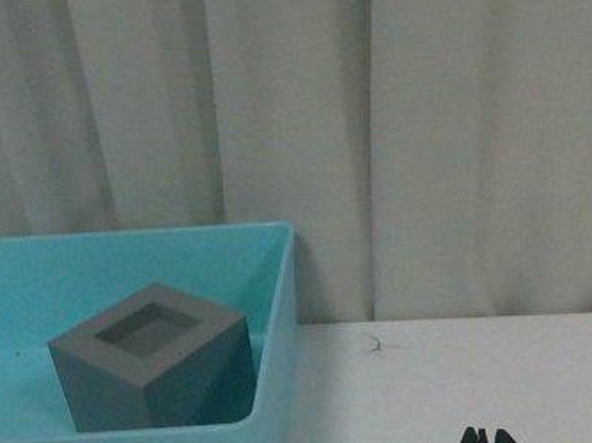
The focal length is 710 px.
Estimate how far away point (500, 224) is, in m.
0.567
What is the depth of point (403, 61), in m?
0.476
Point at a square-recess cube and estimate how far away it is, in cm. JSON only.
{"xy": [162, 360], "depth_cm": 43.0}
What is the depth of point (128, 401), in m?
0.424
